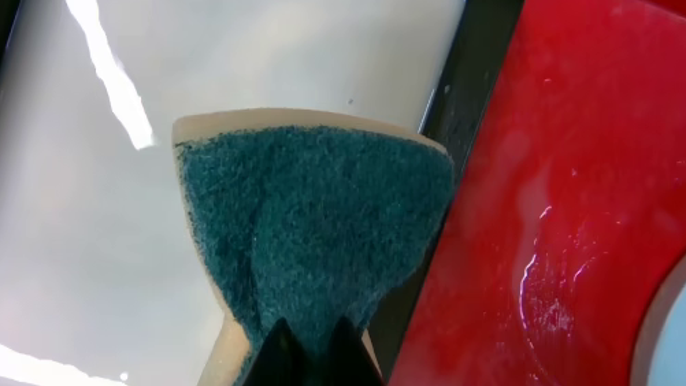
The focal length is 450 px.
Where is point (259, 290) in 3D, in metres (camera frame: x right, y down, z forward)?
(-0.017, 0.019, 0.088)

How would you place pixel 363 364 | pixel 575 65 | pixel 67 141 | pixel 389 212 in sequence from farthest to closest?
pixel 575 65, pixel 67 141, pixel 389 212, pixel 363 364

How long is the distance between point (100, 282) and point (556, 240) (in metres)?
0.20

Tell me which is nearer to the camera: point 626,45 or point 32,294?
point 32,294

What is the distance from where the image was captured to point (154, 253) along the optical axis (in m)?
0.18

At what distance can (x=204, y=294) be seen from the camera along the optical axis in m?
0.19

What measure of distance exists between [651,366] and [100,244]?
25.8 centimetres

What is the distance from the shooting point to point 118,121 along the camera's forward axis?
17.5cm

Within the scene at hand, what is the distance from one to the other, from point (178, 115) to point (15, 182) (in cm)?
7.1

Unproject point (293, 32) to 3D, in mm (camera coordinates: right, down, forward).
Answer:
(-21, -67, 182)

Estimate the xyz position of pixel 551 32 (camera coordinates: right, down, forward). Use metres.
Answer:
(0.091, -0.071, 0.198)

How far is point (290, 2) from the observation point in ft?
0.59

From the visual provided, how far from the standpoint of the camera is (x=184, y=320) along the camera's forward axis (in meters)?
0.19

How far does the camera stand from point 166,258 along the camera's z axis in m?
0.18

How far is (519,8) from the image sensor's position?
17.8cm

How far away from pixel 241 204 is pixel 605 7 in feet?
0.64

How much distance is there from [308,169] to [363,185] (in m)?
0.01

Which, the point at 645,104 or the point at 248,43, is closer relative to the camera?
the point at 248,43

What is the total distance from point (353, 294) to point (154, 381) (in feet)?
0.47

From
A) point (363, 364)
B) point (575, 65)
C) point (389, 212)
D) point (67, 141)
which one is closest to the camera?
point (363, 364)

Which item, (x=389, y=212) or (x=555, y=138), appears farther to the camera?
(x=555, y=138)

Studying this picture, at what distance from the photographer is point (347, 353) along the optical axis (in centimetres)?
7.6

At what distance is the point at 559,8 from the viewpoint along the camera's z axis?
198mm
